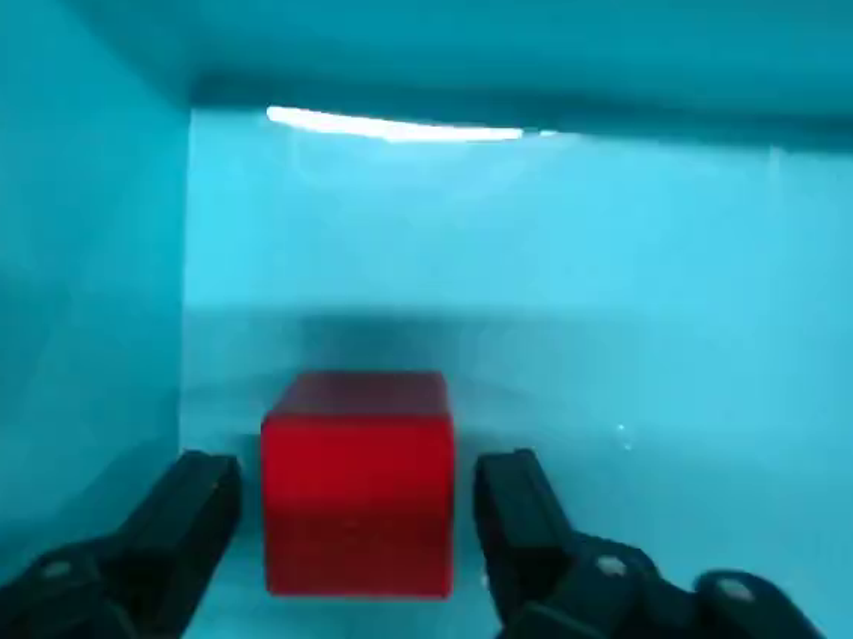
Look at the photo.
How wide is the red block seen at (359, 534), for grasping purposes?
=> 4.8 centimetres
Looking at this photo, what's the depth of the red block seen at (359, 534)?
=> 14.8 centimetres
